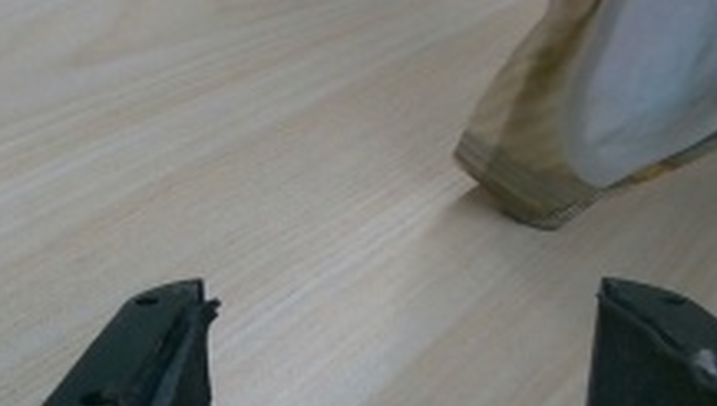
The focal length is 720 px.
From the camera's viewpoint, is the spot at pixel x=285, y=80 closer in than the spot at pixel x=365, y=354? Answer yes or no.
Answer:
No.
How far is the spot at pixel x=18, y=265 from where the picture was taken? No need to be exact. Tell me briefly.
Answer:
Maybe 16 cm.
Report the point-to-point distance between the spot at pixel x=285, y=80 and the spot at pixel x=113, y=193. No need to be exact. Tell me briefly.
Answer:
Around 7 cm.
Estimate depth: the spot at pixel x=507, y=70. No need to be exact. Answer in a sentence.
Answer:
The camera is 19 cm from the spot at pixel x=507, y=70.
